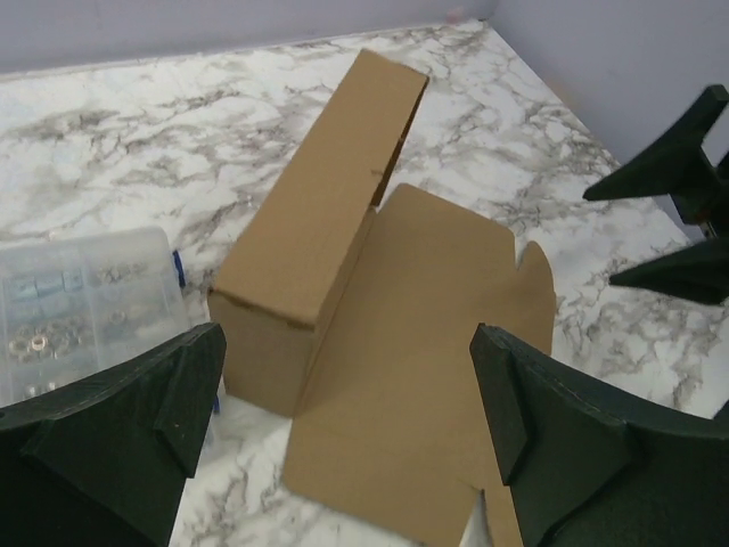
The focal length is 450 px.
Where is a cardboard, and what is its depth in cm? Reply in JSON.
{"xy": [279, 284], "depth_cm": 24.1}
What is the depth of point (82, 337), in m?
0.359
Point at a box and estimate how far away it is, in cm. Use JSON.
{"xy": [368, 364], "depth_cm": 43.1}
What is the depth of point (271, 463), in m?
0.367
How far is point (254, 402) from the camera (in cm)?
37.7
